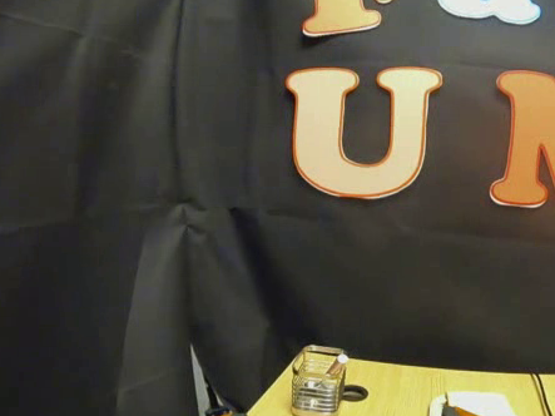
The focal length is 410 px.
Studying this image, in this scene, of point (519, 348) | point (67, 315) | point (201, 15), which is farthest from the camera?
point (201, 15)

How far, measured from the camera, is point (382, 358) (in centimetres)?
78.8

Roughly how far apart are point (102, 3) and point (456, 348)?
1.04 meters

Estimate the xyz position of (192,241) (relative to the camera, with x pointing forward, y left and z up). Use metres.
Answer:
(0.853, 0.186, -0.078)

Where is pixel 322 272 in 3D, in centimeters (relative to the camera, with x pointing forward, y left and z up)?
(82.6, -9.3, -15.3)

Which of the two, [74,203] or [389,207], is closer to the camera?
[74,203]

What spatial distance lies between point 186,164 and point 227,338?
454mm

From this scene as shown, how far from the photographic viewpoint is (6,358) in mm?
439

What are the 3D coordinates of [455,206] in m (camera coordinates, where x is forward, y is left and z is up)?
(0.712, -0.338, 0.009)

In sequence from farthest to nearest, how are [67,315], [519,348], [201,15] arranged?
1. [201,15]
2. [519,348]
3. [67,315]

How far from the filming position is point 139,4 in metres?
0.68

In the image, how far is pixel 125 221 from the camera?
691 millimetres

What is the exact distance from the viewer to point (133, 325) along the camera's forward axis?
68.2 centimetres

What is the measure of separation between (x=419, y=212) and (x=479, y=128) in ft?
0.73

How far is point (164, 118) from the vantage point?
0.79 meters

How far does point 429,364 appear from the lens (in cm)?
74.7

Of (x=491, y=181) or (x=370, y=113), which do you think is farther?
(x=370, y=113)

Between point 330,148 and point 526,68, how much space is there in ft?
1.48

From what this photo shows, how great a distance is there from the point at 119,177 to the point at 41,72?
25.9 cm

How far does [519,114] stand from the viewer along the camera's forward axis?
0.65 m

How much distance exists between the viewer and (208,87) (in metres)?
0.85

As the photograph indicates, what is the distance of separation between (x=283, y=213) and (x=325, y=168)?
0.14 metres

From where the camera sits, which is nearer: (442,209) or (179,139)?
(442,209)
